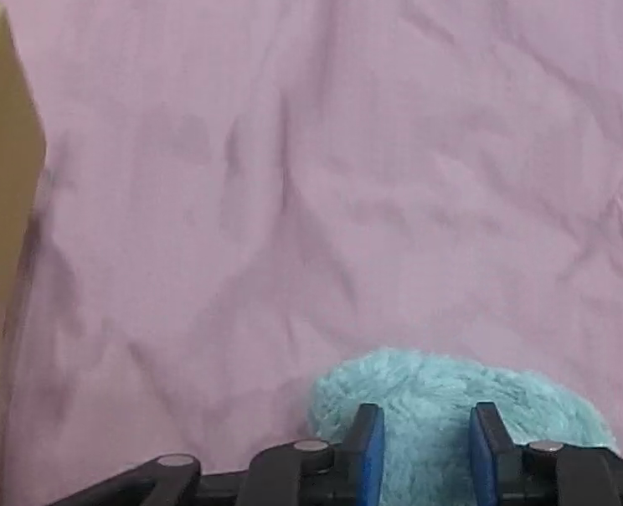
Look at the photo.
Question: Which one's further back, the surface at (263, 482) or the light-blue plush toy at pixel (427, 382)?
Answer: light-blue plush toy at pixel (427, 382)

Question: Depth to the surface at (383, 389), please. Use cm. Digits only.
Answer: 16.4

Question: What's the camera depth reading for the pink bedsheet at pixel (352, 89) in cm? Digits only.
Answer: 29.1

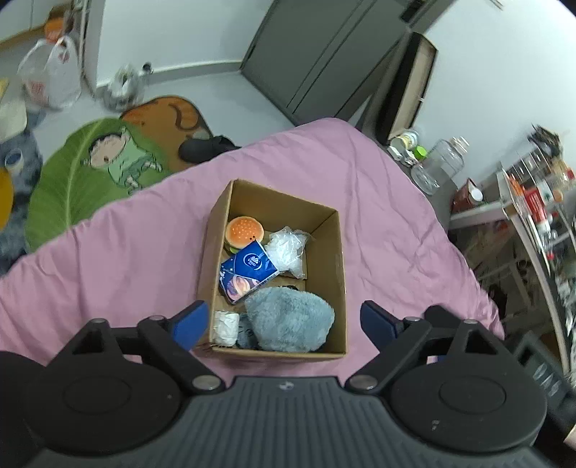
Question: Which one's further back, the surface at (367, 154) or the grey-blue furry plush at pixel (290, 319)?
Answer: surface at (367, 154)

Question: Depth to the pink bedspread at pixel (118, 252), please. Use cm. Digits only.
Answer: 28.5

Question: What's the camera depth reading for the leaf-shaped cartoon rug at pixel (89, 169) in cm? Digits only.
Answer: 72.6

